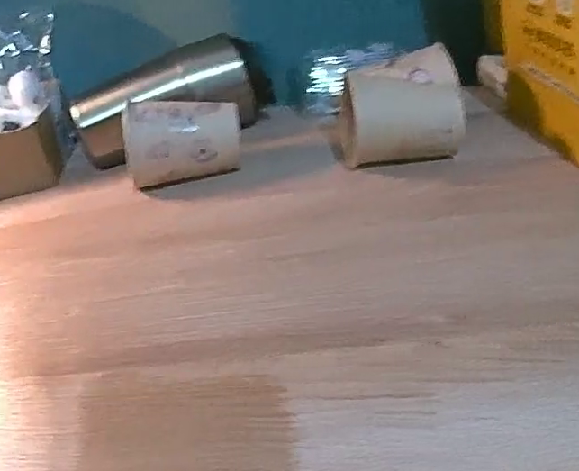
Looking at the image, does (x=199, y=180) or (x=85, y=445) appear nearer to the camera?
(x=85, y=445)

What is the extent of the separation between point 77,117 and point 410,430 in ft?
1.228

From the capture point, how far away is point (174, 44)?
0.531 m

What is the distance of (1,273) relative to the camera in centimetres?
35.7

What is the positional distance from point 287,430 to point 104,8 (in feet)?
1.477

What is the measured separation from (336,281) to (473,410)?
0.110 metres

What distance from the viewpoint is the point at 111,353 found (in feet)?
0.904

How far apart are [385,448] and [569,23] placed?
330 millimetres

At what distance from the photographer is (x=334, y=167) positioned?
42.9cm

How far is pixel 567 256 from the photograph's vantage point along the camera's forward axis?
30.7 cm

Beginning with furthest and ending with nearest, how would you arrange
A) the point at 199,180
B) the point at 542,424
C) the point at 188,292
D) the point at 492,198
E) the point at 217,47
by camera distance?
the point at 217,47, the point at 199,180, the point at 492,198, the point at 188,292, the point at 542,424

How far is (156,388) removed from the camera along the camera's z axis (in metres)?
0.252

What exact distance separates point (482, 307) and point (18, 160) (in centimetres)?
38.9

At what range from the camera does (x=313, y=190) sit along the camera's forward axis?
0.401 meters

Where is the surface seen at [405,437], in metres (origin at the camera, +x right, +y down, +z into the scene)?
(0.051, 0.080, 0.216)

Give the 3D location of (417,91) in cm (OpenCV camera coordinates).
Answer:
(9.6, -10.6, 39.1)

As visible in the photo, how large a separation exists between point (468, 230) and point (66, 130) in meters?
0.387

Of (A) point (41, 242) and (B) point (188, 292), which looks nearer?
(B) point (188, 292)

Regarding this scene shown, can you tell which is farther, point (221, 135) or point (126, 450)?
point (221, 135)

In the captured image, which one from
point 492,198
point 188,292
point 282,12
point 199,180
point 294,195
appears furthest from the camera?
point 282,12

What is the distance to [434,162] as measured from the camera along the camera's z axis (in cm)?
41.9

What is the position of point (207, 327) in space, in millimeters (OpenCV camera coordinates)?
(-43, 48, 287)

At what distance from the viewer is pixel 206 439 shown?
0.734 ft
